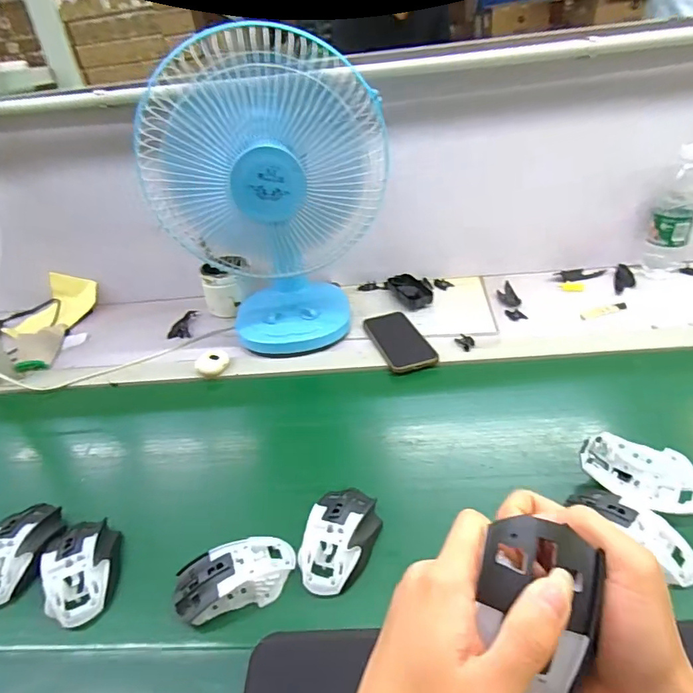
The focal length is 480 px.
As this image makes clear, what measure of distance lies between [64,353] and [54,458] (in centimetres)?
19.1

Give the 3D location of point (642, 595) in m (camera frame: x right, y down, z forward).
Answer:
(0.135, 0.113, 0.218)

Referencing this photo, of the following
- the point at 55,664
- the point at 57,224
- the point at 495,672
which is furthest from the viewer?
the point at 57,224

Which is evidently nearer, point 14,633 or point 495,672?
point 495,672

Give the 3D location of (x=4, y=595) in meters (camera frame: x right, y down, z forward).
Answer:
(-0.345, 0.251, 0.485)

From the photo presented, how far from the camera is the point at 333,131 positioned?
606 millimetres

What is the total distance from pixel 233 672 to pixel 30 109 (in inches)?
32.22

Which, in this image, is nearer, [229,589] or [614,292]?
[229,589]

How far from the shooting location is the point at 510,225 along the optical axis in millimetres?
945

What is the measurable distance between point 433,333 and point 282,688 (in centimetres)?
53.1

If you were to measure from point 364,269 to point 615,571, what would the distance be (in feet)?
2.751

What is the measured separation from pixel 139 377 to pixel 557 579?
747 millimetres

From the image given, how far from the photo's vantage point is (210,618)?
44.9 cm

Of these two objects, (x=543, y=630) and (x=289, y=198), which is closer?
(x=543, y=630)

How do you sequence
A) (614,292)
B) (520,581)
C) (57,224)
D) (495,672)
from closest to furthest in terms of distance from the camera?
1. (495,672)
2. (520,581)
3. (614,292)
4. (57,224)

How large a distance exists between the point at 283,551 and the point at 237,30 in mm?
576

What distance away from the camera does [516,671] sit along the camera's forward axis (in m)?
0.193

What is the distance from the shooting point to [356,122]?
0.608 metres

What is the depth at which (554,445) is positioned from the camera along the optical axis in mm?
579

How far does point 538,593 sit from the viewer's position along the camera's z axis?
21.3 cm

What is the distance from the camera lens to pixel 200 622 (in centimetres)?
44.6

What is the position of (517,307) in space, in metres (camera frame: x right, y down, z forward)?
(0.298, -0.068, 0.839)

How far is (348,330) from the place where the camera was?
82.7 cm
